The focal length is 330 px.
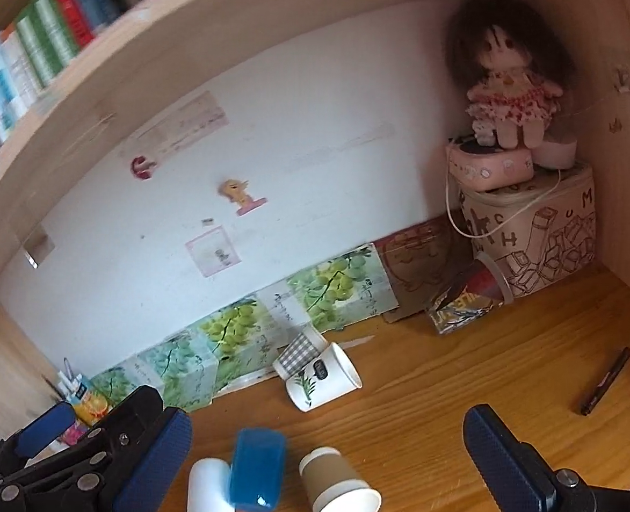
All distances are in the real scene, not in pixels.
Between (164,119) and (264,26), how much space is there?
19.1 cm

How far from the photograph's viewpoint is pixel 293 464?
365mm

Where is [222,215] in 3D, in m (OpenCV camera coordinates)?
(-0.139, -0.064, 0.491)

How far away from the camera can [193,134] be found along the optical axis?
43.0 centimetres

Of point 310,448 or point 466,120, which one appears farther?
point 466,120

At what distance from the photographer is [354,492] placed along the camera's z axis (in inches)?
10.17

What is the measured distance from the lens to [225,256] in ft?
1.72

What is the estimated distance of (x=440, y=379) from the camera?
0.38m

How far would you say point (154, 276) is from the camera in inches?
20.67

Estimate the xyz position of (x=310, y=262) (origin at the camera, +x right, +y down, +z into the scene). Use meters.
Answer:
(-0.007, 0.011, 0.540)

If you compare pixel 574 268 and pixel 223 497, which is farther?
pixel 574 268

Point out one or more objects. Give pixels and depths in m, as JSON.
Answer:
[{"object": "blue plastic cup", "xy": [257, 470], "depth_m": 0.324}, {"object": "white cup", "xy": [211, 492], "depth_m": 0.316}, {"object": "brown paper cup", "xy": [339, 491], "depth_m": 0.258}, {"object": "pen", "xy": [606, 381], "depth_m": 0.248}]

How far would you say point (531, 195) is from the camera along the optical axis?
0.35 meters

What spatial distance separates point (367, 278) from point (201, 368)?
0.38 metres

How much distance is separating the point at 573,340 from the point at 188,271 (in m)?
0.58

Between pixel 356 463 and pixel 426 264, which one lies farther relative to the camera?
pixel 426 264

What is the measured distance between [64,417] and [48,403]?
588 millimetres

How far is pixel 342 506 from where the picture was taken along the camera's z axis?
256mm
